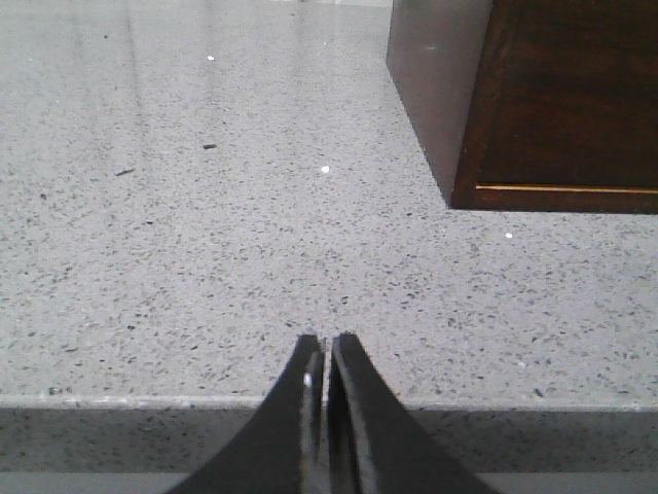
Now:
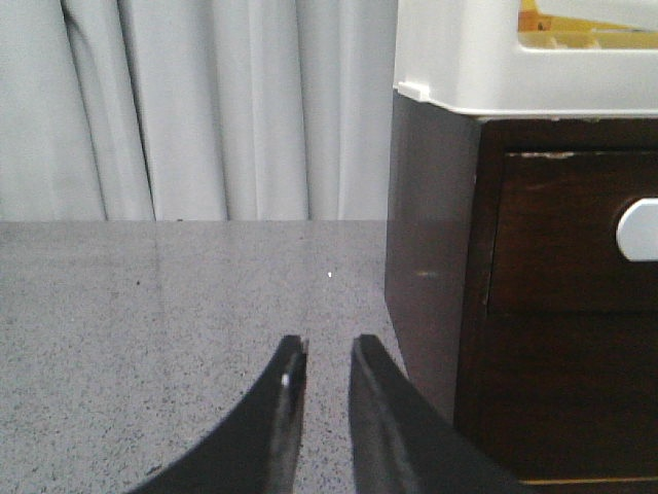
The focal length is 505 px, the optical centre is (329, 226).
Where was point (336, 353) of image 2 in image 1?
[331, 101]
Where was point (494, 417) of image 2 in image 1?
[517, 102]
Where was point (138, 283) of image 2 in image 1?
[105, 37]
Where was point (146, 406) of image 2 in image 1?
[116, 125]
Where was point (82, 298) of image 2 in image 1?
[42, 45]
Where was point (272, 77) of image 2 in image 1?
out of view
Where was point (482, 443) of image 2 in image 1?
[499, 136]
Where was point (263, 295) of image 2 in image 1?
[249, 55]
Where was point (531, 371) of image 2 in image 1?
[573, 40]
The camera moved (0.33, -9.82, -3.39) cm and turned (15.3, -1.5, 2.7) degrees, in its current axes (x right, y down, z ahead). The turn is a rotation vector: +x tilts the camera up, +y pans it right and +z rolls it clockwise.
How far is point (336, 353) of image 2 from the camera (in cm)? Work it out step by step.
Match in image 1: (331, 101)
Lens distortion: small
Without the rotation = (331, 101) rotated by (-15.3, 1.5, -2.7) degrees = (341, 238)
Parallax in y = 238 − 353 = -115 px
Pixels from centre = 238 − 226 = 12 px
Depth = (focal length × move down − pixels from centre × move ahead) / parallax = (505 × (-9.82) − 12 × (-3.39)) / (-115) = (-4959.1 − (-40.68)) / (-115) = -4918.42 / (-115) = 42.8 cm
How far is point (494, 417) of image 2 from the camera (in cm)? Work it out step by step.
Match in image 1: (517, 102)
Lens distortion: small
Without the rotation = (517, 102) rotated by (-15.3, 1.5, -2.7) degrees = (523, 230)
Parallax in y = 230 − 417 = -187 px
Pixels from centre = 230 − 226 = 4 px
Depth = (focal length × move down − pixels from centre × move ahead) / parallax = (505 × (-9.82) − 4 × (-3.39)) / (-187) = (-4959.1 − (-13.56)) / (-187) = -4945.54 / (-187) = 26.4 cm
